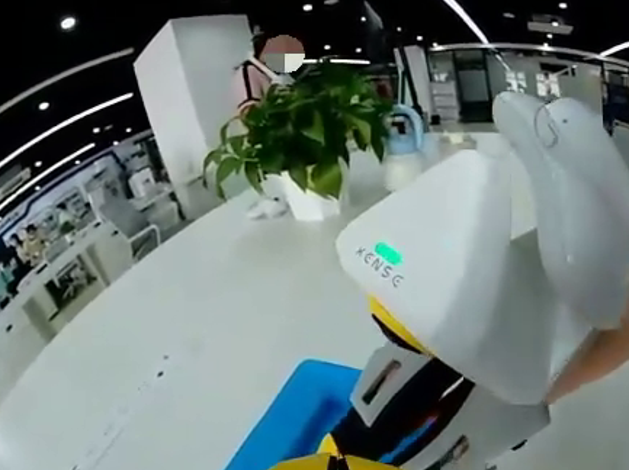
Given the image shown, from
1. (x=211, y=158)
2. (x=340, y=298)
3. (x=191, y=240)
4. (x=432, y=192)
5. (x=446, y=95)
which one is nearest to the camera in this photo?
(x=432, y=192)

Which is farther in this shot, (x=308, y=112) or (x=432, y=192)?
(x=308, y=112)

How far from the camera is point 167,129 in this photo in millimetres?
2895

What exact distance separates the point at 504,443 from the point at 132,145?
513.7cm

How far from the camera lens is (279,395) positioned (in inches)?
8.74

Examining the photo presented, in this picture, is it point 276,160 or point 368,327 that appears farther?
point 276,160

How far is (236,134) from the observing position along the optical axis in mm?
642

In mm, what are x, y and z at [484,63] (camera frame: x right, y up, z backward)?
(2665, 3096, -4007)

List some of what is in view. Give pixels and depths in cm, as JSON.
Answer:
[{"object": "green potted plant", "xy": [311, 125], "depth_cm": 51.2}]

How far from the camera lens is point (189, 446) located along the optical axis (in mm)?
251

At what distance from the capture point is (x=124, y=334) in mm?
500

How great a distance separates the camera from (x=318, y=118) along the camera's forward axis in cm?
50.7

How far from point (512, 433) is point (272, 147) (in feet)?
1.848

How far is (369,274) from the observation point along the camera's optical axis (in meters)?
0.068

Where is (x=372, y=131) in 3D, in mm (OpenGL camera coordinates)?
(107, 206, -567)

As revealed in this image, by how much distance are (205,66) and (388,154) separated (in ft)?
9.006

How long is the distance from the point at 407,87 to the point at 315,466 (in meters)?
1.909

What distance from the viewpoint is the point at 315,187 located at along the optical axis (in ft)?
1.930
